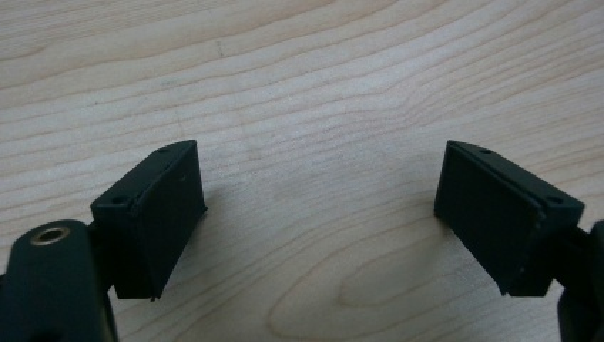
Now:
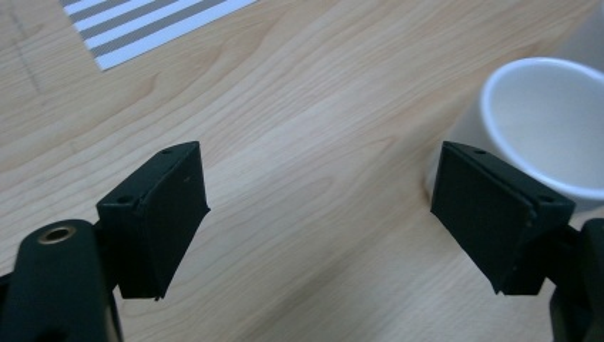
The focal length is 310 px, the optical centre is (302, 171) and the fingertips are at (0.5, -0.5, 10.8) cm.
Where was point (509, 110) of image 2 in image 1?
out of view
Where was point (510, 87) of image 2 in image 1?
out of view
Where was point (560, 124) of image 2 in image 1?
out of view
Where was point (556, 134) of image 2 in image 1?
out of view
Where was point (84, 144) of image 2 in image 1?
[236, 50]
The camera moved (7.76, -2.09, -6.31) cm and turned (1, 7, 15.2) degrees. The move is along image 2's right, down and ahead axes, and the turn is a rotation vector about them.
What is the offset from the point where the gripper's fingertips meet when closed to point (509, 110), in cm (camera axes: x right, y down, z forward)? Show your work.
Same point in image 1: out of view, so can't triangulate
Estimated depth ≈ 13.1 cm
Right of the camera = (x - centre x) * depth / focal length = (509 - 302) * 13.1 / 310 = 8.7 cm
Down from the camera = (y - centre y) * depth / focal length = (110 - 171) * 13.1 / 310 = -2.6 cm
Offset = (right, down, depth) - fingertips = (8.7, -2.6, 13.1) - (0.5, -0.5, 10.8) = (8.2, -2.1, 2.3) cm
Between the fingers? no
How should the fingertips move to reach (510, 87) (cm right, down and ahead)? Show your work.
Same point in image 1: out of view, so can't triangulate
Estimated depth ≈ 12.8 cm
Right of the camera = (x - centre x) * depth / focal length = (510 - 302) * 12.8 / 310 = 8.6 cm
Down from the camera = (y - centre y) * depth / focal length = (87 - 171) * 12.8 / 310 = -3.5 cm
Offset = (right, down, depth) - fingertips = (8.6, -3.5, 12.8) - (0.5, -0.5, 10.8) = (8.1, -3.0, 2.0) cm
Between the fingers? no
